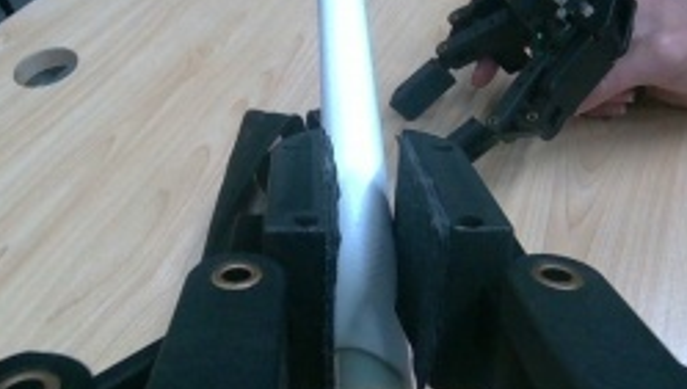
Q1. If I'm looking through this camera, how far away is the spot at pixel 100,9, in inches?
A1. 19.5

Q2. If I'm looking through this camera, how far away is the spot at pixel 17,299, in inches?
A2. 12.2

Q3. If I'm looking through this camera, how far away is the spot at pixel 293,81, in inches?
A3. 16.7

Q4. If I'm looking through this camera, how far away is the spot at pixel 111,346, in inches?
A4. 11.5

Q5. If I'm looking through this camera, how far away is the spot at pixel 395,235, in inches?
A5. 4.0

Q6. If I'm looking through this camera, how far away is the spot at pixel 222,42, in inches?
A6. 18.0

